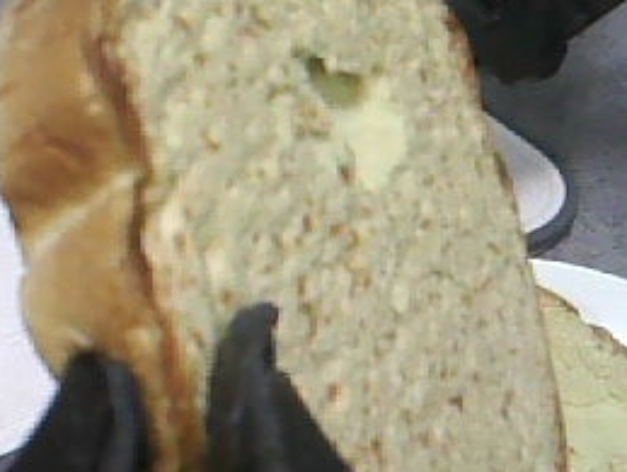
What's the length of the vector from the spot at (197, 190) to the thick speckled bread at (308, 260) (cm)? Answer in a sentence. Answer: It's about 2.2 cm.
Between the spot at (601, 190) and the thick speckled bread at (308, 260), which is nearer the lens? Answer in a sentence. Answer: Pretty sure it's the thick speckled bread at (308, 260).
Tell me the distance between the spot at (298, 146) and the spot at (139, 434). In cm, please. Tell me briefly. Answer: approx 4.9 cm
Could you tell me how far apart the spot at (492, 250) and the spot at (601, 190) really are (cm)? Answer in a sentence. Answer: It comes to 32.0 cm.
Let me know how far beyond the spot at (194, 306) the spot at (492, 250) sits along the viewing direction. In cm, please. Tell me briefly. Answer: Something like 7.1 cm.
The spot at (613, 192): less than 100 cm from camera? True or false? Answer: True
